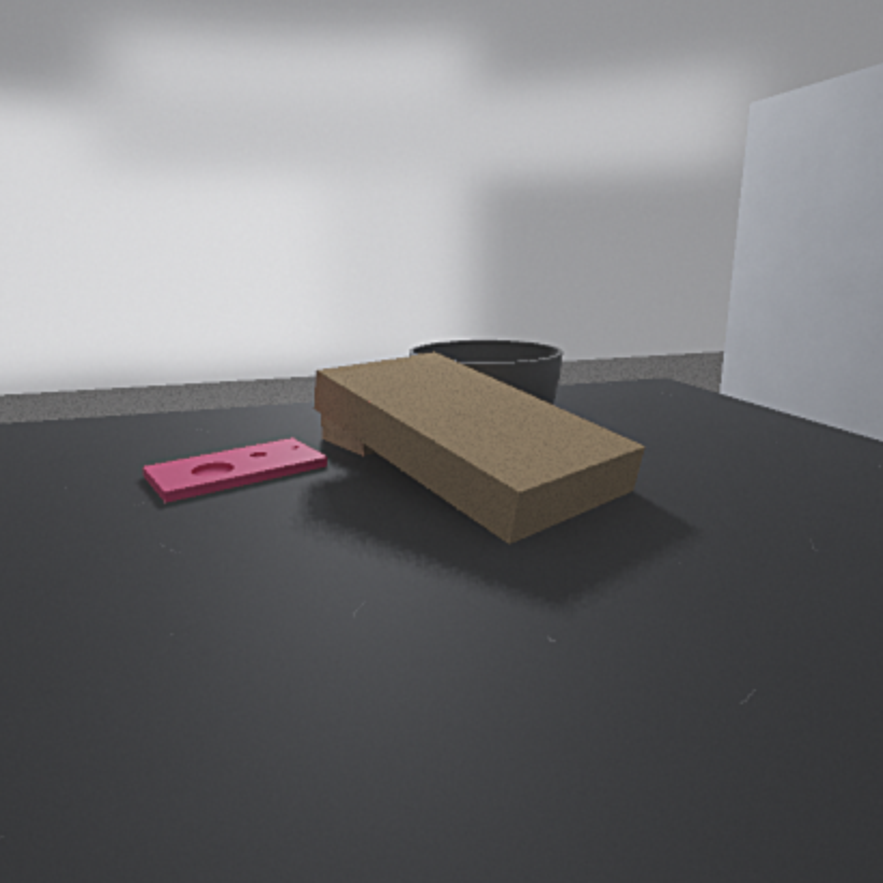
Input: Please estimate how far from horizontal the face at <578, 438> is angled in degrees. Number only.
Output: 11
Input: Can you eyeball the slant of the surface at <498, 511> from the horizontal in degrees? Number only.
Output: 90
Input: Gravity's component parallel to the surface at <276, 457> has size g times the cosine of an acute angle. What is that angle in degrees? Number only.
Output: 89
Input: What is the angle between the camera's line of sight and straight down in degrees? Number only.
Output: 73
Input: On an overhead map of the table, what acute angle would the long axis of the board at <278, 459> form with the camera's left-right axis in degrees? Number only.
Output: 38
